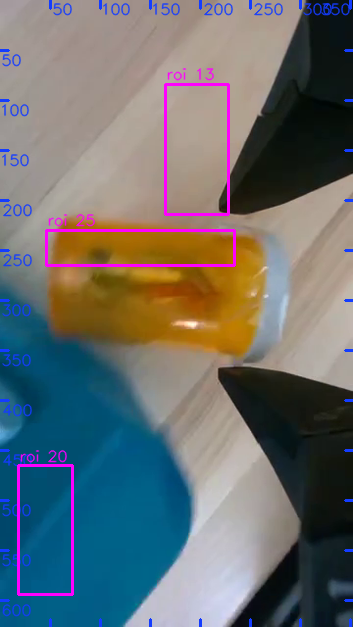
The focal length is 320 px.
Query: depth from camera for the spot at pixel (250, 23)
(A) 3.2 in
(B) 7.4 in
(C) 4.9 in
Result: C
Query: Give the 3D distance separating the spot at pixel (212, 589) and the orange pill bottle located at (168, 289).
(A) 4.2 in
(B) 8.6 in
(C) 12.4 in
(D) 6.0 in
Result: D
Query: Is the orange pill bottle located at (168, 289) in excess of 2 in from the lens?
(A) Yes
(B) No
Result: A
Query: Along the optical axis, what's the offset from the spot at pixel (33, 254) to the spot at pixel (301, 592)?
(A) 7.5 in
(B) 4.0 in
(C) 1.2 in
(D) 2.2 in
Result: C
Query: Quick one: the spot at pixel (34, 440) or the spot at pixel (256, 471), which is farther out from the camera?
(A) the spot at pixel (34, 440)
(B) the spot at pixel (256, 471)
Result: B
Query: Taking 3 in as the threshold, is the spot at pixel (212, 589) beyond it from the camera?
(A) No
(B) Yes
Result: B
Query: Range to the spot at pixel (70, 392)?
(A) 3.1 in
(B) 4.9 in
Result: B
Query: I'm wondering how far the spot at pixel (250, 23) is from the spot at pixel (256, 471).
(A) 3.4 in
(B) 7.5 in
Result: B
